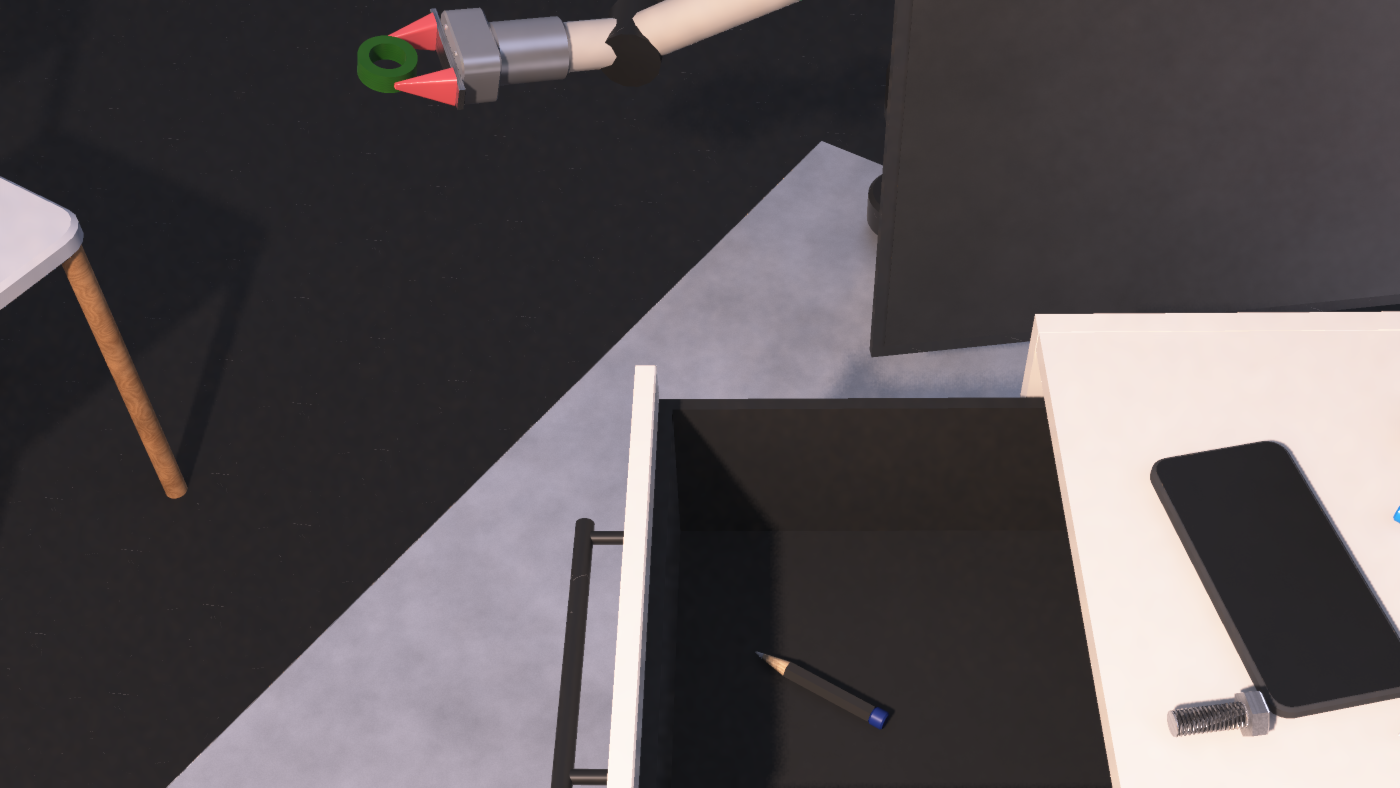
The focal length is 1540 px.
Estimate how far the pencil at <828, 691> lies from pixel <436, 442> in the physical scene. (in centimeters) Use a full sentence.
The segment joining pixel <436, 442> and the pencil at <828, 691> has a length of 129.2 cm.
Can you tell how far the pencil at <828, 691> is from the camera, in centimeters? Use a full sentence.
Along the camera's viewing axis, the pencil at <828, 691> is 86.6 cm out.
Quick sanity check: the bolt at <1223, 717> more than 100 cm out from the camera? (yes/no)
no
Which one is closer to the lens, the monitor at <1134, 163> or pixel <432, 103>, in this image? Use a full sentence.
Between the monitor at <1134, 163> and pixel <432, 103>, the one closer to the camera is the monitor at <1134, 163>.
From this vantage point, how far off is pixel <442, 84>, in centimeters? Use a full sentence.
Measured from the camera, pixel <442, 84> is 133.6 cm away.
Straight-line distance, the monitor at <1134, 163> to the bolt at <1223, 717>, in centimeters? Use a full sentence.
Measured in 3D, the distance from the monitor at <1134, 163> to the bolt at <1223, 717> is 46.9 cm.
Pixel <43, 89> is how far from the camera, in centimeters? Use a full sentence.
Seen from the camera, pixel <43, 89> lies at a depth of 265.3 cm.
